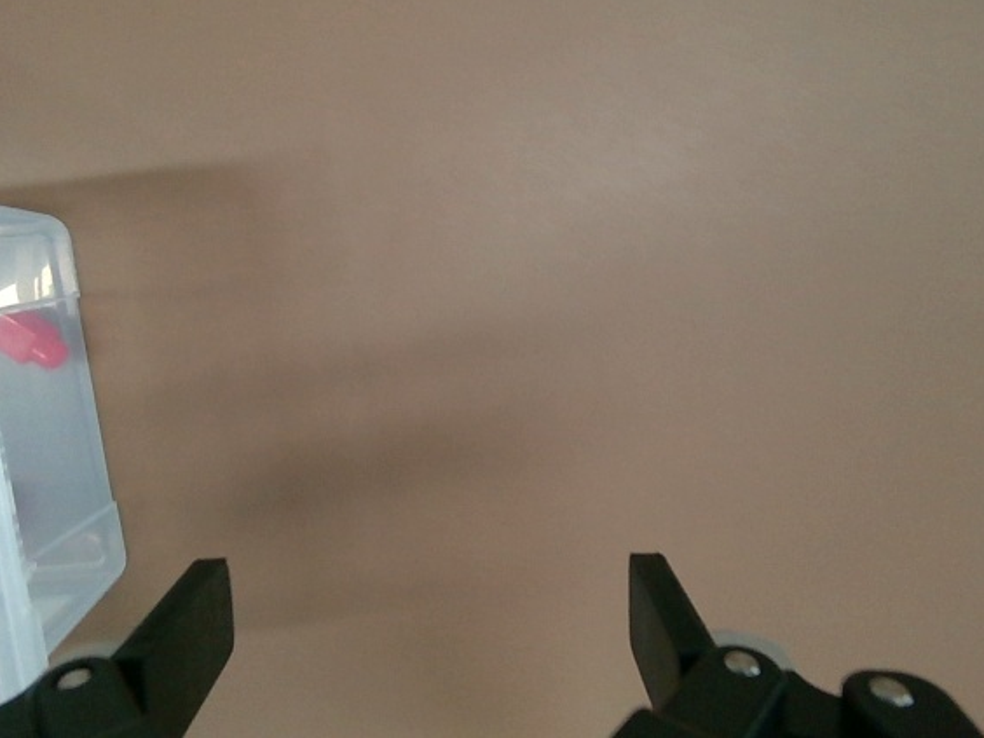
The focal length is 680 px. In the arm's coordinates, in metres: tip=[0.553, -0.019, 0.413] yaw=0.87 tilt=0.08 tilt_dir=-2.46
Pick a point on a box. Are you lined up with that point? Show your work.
Box: at (2, 457)
Where the gripper would land: (497, 343)
Error right in the image ~ -0.292 m
Error up in the image ~ -0.042 m
Image right, in the arm's axes = (cos(yaw), sin(yaw)) = (cos(0.87), sin(0.87)) = (0.645, 0.764)
Image up, in the arm's axes = (-sin(yaw), cos(yaw)) = (-0.764, 0.645)
Move = error right * image right + error up * image up = -0.292 * (0.645, 0.764) + (-0.042) * (-0.764, 0.645) = (-0.156, -0.250) m
Target = tip + move = (0.553, -0.019) + (-0.156, -0.250) = (0.397, -0.269) m
Length of the move = sqrt((-0.156)**2 + (-0.250)**2) = 0.295 m
Lined up (within 0.02 m)? 0.295 >= 0.02, so no
